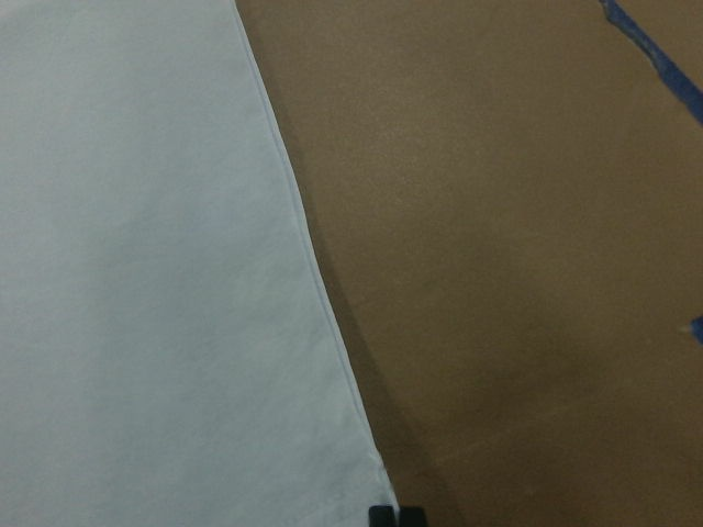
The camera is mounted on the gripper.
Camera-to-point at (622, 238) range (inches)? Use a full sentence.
Along the camera's viewing axis, the point at (622, 238) is 7.6 in out.
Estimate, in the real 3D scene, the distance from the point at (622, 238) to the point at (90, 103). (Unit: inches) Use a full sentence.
As the crow flies, the point at (622, 238) to the point at (90, 103) is 10.2 in.
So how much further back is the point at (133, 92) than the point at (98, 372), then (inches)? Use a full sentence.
Depth-wise, the point at (133, 92) exceeds the point at (98, 372) by 2.5 in.
